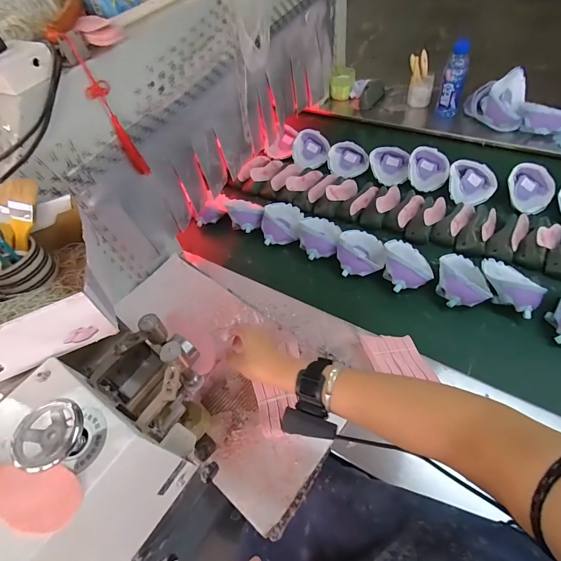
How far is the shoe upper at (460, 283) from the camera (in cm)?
75.3
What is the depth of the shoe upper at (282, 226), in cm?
93.3
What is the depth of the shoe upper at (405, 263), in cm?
79.6
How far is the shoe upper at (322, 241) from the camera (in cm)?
88.1
